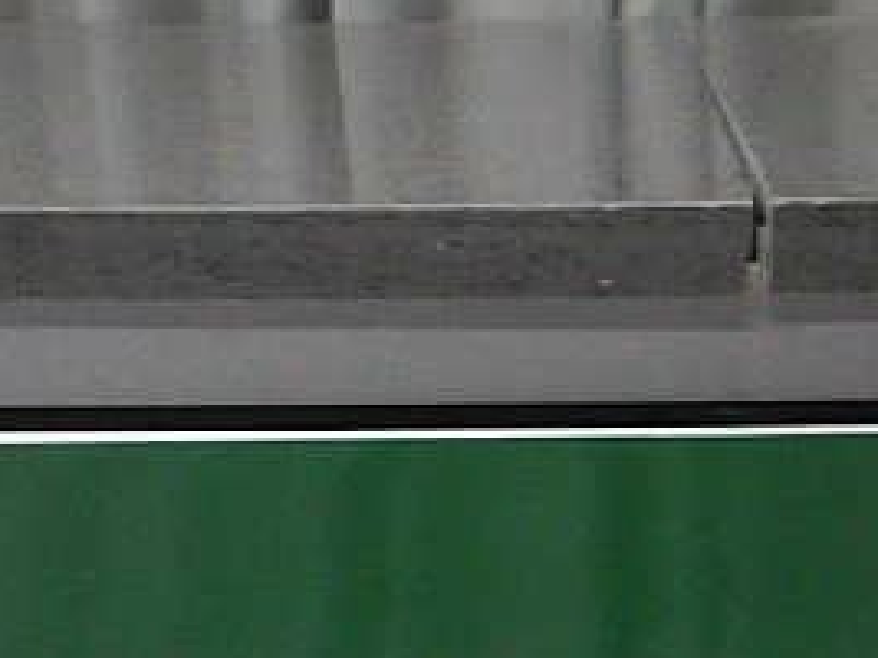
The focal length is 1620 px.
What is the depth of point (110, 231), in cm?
64.9
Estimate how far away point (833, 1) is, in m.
1.269
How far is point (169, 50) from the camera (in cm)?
129.4
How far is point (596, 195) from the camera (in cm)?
63.9
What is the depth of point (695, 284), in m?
0.659
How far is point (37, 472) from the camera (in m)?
0.455
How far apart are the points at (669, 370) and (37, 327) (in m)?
0.268
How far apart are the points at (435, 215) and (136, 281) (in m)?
0.126
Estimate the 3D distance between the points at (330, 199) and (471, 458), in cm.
23.0
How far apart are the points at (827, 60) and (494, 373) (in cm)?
72.5
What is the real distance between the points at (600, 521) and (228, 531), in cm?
9.6
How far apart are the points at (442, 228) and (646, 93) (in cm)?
64.8
